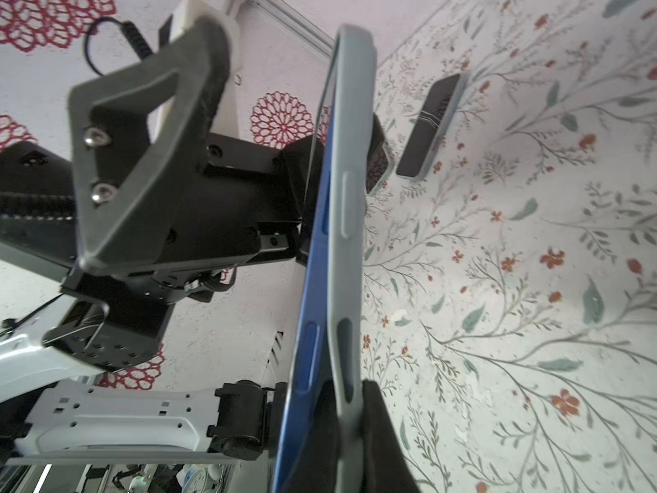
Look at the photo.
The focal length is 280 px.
Input: What distance is pixel <601, 461> from the camera at?
A) 0.44 metres B) 0.09 metres C) 0.15 metres D) 0.26 metres
Output: C
Input: Pixel <404, 343> is further than pixel <456, 392> by how much?
A) 0.08 metres B) 0.04 metres C) 0.01 metres D) 0.02 metres
Output: A
Input: Depth comparison between pixel <513, 123> and pixel <637, 383>: which is farther?
A) pixel <513, 123> B) pixel <637, 383>
Output: A
Input: Is pixel <445, 460> less than 0.4 metres away from where the picture was taken?
A) Yes B) No
Output: A
